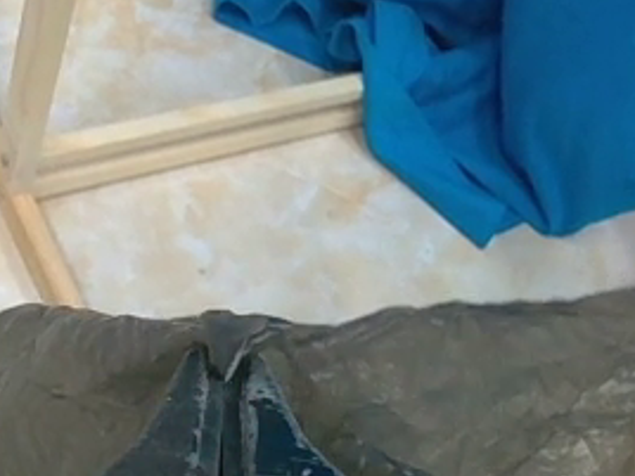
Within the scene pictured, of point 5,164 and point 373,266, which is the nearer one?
point 5,164

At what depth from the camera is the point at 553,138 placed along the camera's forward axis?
0.654 m

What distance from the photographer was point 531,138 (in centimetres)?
66.9

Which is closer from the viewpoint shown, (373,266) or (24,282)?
(24,282)

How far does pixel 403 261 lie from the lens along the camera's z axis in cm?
64.4

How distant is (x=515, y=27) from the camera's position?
25.54 inches

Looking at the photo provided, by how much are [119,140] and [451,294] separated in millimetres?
225

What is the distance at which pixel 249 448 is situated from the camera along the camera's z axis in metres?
0.105

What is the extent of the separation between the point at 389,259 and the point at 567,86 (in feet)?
0.487

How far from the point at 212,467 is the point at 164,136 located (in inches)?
19.71

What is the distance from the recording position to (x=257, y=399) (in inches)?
4.76

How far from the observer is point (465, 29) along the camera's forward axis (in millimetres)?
706

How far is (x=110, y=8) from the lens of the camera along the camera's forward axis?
68.0cm

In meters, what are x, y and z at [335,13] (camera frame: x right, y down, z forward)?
(0.011, -0.155, 0.712)

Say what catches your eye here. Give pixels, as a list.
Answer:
- bag (534,417)

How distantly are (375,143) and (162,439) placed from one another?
57.6 centimetres

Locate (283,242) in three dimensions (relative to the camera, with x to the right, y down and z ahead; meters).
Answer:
(-0.022, 0.003, 0.620)
